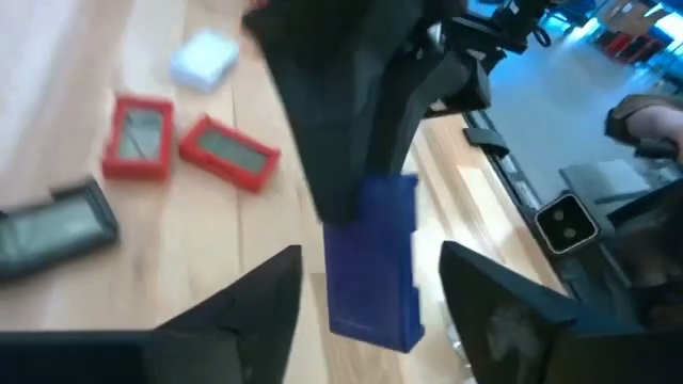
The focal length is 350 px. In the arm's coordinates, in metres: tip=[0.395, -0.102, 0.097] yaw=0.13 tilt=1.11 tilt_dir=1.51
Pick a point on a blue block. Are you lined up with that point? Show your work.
Blue block: at (374, 297)
Going straight down, the gripper lands at: (351, 284)
Offset right in the picture ≈ 0.009 m
Offset up in the picture ≈ -0.004 m
Picture right, in the arm's axes = (cos(yaw), sin(yaw)) = (cos(0.13), sin(0.13)) = (0.992, 0.130)
Picture up, in the arm's axes = (-sin(yaw), cos(yaw)) = (-0.130, 0.992)
Move = offset right * picture right + offset up * picture up = 0.009 * (0.992, 0.130) + (-0.004) * (-0.130, 0.992) = (0.009, -0.003) m
Target = tip + move = (0.395, -0.102) + (0.009, -0.003) = (0.404, -0.105) m
Length of the move = sqrt(0.009^2 + (-0.003)^2) = 0.009 m
Lined up (within 0.02 m)? 0.009 < 0.02, so yes
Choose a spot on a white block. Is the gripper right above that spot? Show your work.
White block: at (203, 60)
Going straight down, the gripper lands at: (351, 284)
Offset right in the picture ≈ -0.103 m
Offset up in the picture ≈ 0.213 m
Picture right, in the arm's axes = (cos(yaw), sin(yaw)) = (cos(0.13), sin(0.13)) = (0.992, 0.130)
Picture up, in the arm's axes = (-sin(yaw), cos(yaw)) = (-0.130, 0.992)
Move = offset right * picture right + offset up * picture up = -0.103 * (0.992, 0.130) + 0.213 * (-0.130, 0.992) = (-0.130, 0.198) m
Target = tip + move = (0.395, -0.102) + (-0.130, 0.198) = (0.265, 0.096) m
Length of the move = sqrt((-0.130)^2 + 0.198^2) = 0.237 m
Lined up (within 0.02 m)? 0.237 >= 0.02, so no
